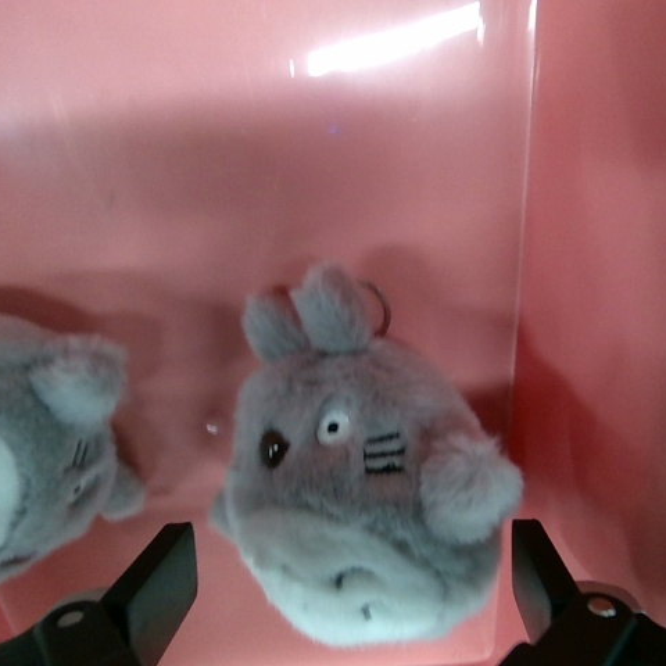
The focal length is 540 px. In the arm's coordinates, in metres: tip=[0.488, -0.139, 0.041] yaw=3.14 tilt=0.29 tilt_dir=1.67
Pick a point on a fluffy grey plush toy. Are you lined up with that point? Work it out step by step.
Fluffy grey plush toy: pixel (365, 500)
Where the gripper would land: (353, 530)
Error right in the picture ≈ 0.004 m
Error up in the picture ≈ 0.029 m
Picture right, in the arm's axes = (cos(yaw), sin(yaw)) = (cos(3.14), sin(3.14)) = (-1.000, 0.002)
Picture up, in the arm's axes = (-sin(yaw), cos(yaw)) = (-0.002, -1.000)
Move = error right · picture right + error up · picture up = 0.004 · (-1.000, 0.002) + 0.029 · (-0.002, -1.000) = (-0.004, -0.029) m
Goal = tip + move = (0.488, -0.139) + (-0.004, -0.029) = (0.484, -0.168) m
Length of the move = √((-0.004)² + (-0.029)²) = 0.029 m
Lined up (within 0.02 m)? 0.029 ≥ 0.02, so no
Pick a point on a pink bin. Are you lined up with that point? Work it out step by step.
Pink bin: pixel (566, 181)
Where the gripper would land: (353, 530)
Error right in the picture ≈ 0.058 m
Error up in the picture ≈ 0.101 m
Picture right, in the arm's axes = (cos(yaw), sin(yaw)) = (cos(3.14), sin(3.14)) = (-1.000, 0.002)
Picture up, in the arm's axes = (-sin(yaw), cos(yaw)) = (-0.002, -1.000)
Move = error right · picture right + error up · picture up = 0.058 · (-1.000, 0.002) + 0.101 · (-0.002, -1.000) = (-0.058, -0.101) m
Goal = tip + move = (0.488, -0.139) + (-0.058, -0.101) = (0.430, -0.240) m
Length of the move = √((-0.058)² + (-0.101)²) = 0.116 m
Lined up (within 0.02 m)? 0.116 ≥ 0.02, so no
